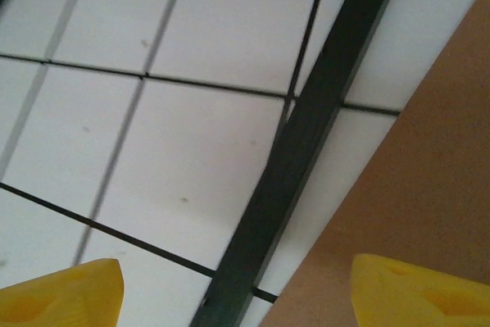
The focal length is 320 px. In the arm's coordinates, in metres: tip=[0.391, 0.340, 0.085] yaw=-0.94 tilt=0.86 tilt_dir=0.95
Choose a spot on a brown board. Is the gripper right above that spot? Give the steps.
Brown board: pixel (408, 185)
Where the gripper would land: (284, 272)
Gap right in the picture ≈ 0.059 m
Gap up in the picture ≈ 0.035 m
Picture right, in the arm's axes = (cos(yaw), sin(yaw)) = (cos(-0.94), sin(-0.94)) = (0.590, -0.808)
Picture up, in the arm's axes = (-sin(yaw), cos(yaw)) = (0.808, 0.590)
Move = gap right * picture right + gap up * picture up = 0.059 * (0.590, -0.808) + 0.035 * (0.808, 0.590) = (0.063, -0.027) m
Target = tip + move = (0.391, 0.340) + (0.063, -0.027) = (0.454, 0.313) m
Distance to move = sqrt(0.063^2 + (-0.027)^2) = 0.069 m
Lined up (within 0.02 m)? 0.069 >= 0.02, so no
